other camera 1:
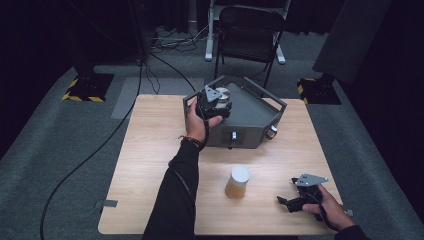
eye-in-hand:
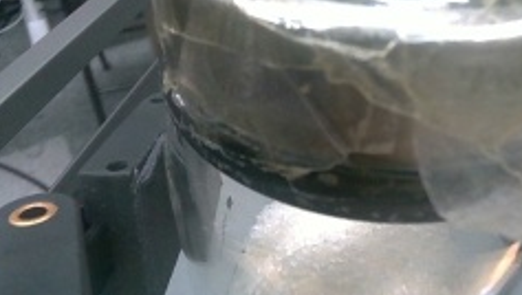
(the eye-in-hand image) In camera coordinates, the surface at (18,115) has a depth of 7 inches.
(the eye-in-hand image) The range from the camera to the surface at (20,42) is 72 inches.
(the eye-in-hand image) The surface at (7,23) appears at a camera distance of 76 inches.
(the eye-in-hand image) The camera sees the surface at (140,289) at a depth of 3 inches.
